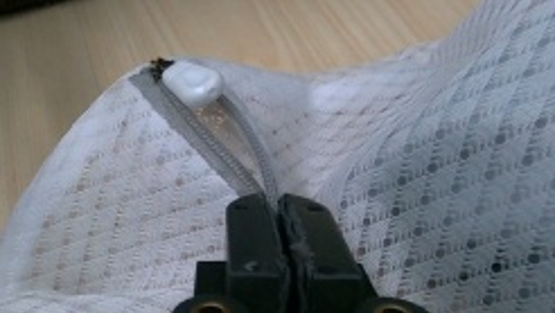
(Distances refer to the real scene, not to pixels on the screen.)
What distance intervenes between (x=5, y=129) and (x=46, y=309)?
109 mm

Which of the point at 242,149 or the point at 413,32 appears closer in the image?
the point at 242,149

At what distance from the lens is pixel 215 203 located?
0.112m

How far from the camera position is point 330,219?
0.090m

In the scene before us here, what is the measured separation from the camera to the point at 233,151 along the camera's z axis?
113mm

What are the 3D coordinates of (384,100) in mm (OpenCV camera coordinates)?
(36, -19, 177)

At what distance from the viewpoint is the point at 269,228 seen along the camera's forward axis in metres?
0.086

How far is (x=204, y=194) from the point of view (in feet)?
0.365

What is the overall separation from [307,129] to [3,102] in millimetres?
122

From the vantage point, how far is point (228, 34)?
21.2cm

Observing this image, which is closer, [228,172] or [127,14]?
[228,172]

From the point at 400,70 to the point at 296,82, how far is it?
0.133 ft

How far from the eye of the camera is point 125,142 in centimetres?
10.6

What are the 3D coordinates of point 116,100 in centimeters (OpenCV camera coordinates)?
(-3.6, -1.3, 10.8)

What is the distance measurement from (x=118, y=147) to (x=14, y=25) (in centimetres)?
15.1

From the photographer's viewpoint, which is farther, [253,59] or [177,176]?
[253,59]

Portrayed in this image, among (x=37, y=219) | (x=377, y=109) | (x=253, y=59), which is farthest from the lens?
(x=253, y=59)

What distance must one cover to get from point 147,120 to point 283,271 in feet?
0.170

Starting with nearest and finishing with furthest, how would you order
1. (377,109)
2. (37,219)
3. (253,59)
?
(37,219)
(377,109)
(253,59)

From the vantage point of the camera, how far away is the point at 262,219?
0.289 feet

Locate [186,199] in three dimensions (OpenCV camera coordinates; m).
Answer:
(-0.021, 0.010, 0.111)

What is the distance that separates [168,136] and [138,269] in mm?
32

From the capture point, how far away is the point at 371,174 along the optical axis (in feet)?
0.384
